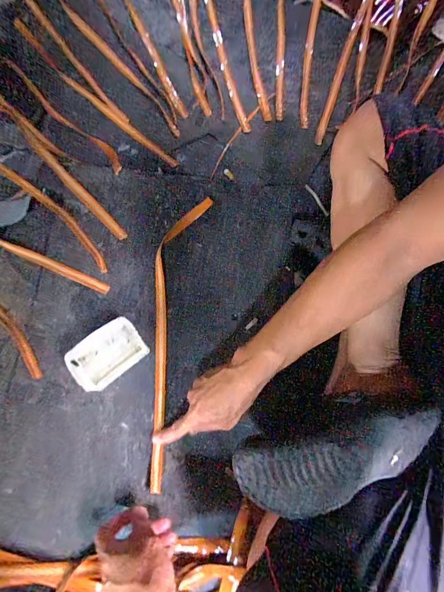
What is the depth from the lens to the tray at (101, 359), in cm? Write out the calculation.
Edges: (74, 379), (136, 329)
True size across the view: about 11.8 cm
Size in the image = sqrt((136 - 74)^2 + (379 - 329)^2) = 80 px
Focal length: about 310 px
Depth = focal length * true size / size in the image = 310 * 11.8 / 80 = 45.7 cm
